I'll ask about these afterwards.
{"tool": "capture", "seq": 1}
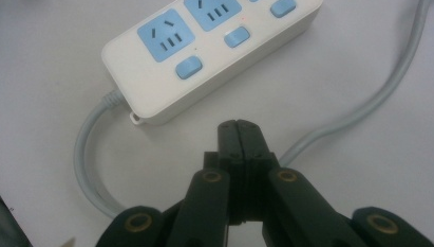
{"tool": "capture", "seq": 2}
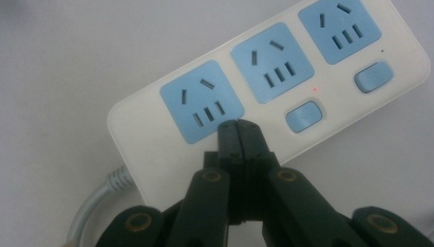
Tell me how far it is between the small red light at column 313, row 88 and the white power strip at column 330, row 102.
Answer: 11 mm
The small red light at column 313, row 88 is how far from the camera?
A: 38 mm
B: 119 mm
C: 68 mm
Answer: B
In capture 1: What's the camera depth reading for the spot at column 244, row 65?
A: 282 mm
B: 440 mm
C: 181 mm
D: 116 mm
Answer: C
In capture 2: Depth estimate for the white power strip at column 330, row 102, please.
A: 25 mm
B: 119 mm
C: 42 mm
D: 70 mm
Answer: B
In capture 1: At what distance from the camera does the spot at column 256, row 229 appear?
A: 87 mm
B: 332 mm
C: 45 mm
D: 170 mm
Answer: D
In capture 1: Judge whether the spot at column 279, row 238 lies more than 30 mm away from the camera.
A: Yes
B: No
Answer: A
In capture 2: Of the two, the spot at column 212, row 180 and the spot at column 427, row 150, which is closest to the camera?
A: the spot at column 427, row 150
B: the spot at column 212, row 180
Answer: B
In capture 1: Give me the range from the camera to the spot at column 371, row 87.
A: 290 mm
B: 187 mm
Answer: B
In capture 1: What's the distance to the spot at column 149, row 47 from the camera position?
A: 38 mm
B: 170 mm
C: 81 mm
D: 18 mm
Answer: B
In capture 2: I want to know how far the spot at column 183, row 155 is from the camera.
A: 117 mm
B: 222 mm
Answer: A
